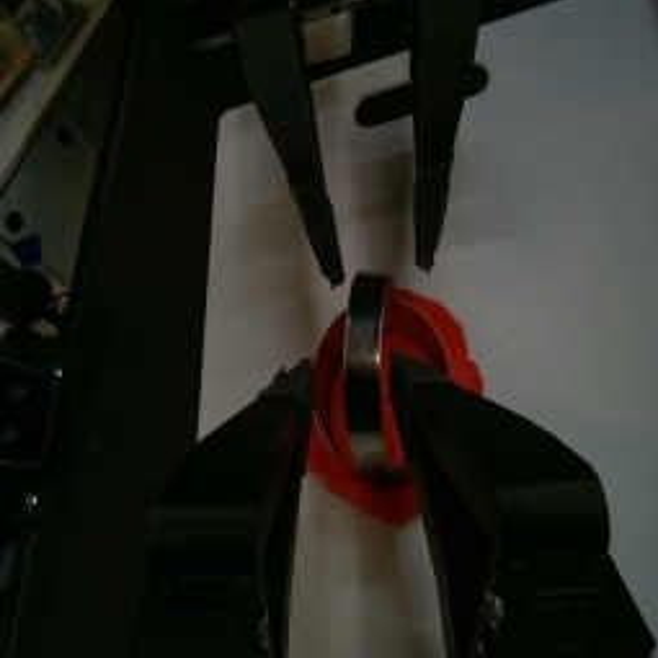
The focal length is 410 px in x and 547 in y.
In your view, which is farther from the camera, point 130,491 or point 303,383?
point 130,491

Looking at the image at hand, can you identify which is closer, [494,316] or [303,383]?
[303,383]

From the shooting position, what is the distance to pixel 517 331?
18.4 centimetres

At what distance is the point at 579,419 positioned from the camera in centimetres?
16.5

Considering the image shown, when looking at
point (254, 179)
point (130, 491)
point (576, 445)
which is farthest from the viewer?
point (254, 179)

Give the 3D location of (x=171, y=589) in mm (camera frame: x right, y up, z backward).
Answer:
(-27, -34, -69)

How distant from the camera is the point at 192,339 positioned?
0.23 metres

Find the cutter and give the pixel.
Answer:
[375,380]

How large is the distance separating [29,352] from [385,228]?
23.1cm

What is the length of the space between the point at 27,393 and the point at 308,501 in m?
0.19

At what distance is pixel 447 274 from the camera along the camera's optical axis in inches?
7.96

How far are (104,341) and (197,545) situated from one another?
0.21 metres

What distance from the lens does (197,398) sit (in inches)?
8.48

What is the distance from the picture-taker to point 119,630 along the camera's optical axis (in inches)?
7.28

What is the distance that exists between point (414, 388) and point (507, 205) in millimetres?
128

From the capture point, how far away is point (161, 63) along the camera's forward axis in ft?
1.09

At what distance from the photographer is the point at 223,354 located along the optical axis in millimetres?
220

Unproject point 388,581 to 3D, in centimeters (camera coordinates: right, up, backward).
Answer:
(2.4, -7.7, -16.4)
